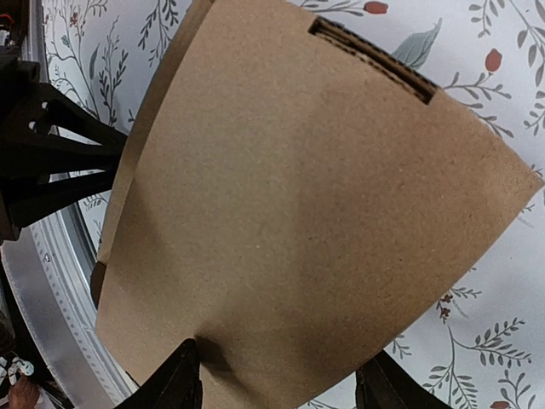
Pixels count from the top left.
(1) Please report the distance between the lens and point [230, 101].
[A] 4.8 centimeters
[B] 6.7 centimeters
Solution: B
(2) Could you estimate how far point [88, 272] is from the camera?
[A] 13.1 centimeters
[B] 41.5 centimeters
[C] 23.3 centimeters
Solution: C
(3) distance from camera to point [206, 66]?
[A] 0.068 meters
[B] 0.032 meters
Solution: A
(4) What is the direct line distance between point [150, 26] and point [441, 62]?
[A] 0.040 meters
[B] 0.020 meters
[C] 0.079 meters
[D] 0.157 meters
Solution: D
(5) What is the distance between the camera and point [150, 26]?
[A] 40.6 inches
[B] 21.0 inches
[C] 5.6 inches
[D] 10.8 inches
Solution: C
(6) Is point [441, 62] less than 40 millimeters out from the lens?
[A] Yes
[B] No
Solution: B
